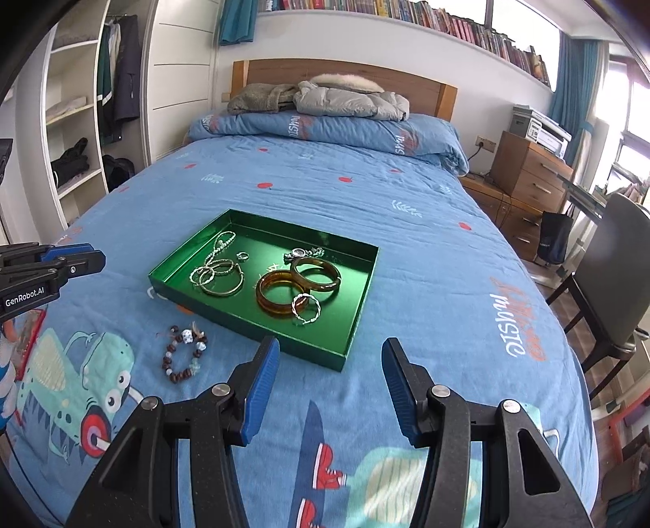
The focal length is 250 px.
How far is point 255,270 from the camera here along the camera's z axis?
0.38m

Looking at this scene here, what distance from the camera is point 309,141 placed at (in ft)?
3.68

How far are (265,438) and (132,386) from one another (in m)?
0.18

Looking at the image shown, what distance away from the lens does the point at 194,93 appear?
4.012 feet

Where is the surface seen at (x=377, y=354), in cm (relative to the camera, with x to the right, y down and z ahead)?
(5.7, 9.4, 29.3)

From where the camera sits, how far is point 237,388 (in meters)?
0.08

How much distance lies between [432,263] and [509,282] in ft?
0.66

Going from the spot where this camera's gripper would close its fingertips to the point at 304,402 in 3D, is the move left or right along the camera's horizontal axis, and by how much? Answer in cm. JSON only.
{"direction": "left", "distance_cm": 2.8}

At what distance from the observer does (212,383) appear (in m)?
0.24

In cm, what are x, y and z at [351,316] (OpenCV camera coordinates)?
(2.7, 5.3, 33.6)

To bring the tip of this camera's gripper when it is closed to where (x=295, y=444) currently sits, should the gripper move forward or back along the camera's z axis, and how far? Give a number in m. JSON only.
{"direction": "forward", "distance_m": 0.074}

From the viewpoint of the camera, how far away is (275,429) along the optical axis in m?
0.21

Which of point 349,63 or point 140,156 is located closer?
point 140,156

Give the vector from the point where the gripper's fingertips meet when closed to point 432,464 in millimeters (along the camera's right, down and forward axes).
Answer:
(25, 11, -83)

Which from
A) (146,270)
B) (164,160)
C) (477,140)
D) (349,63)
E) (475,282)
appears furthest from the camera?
(477,140)

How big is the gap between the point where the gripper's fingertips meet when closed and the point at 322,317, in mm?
199

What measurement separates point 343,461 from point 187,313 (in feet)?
0.87

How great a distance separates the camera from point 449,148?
1.08 meters

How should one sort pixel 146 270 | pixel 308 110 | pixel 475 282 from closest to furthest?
pixel 146 270
pixel 475 282
pixel 308 110

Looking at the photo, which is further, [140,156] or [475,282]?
[140,156]

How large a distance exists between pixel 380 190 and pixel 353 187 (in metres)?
0.08

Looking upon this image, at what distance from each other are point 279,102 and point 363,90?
46.4 cm

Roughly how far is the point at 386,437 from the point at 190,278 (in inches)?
13.06

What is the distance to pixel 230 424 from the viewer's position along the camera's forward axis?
6.3 centimetres

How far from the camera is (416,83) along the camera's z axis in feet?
3.95

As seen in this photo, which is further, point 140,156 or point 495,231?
point 140,156

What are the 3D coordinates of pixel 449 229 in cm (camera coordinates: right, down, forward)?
(30.7, -12.5, 59.3)
